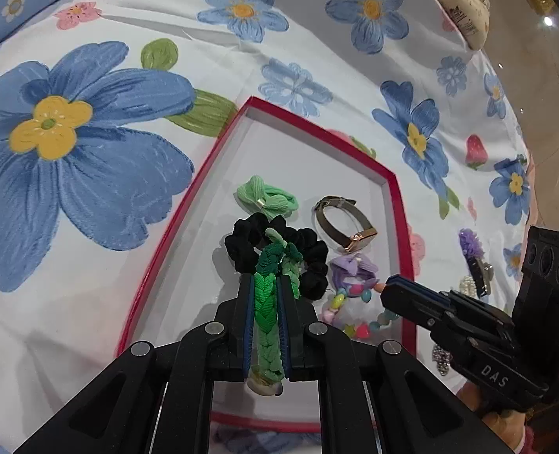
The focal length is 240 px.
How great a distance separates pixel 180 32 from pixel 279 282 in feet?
1.11

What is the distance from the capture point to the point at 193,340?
7.0cm

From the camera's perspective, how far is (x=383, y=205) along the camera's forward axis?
0.29m

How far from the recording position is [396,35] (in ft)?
1.04

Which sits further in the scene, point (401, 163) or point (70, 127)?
point (401, 163)

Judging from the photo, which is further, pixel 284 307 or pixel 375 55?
pixel 375 55

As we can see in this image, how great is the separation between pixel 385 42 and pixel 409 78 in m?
0.10

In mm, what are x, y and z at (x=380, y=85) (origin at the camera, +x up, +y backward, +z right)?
(282, -398, 209)

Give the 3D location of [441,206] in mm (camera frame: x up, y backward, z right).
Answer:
(37, -381, 305)

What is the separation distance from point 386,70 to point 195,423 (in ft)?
1.76

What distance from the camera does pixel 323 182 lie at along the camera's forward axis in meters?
0.26

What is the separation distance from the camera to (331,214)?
238mm

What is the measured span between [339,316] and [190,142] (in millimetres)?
193

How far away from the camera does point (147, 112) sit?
0.18 m

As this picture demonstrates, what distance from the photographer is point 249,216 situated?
0.576 feet

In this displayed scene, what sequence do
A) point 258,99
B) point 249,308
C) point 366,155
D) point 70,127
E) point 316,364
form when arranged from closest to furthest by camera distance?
point 316,364 → point 249,308 → point 70,127 → point 258,99 → point 366,155

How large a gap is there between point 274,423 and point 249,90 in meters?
0.34

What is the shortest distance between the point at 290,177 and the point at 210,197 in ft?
0.29

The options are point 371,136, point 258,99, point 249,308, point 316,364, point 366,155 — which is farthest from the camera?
point 371,136

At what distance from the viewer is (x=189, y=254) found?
155 mm

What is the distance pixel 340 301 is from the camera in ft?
0.58

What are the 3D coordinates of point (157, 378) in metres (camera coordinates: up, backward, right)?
(-0.049, -0.059, -0.038)

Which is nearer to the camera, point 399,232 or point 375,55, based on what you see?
point 399,232
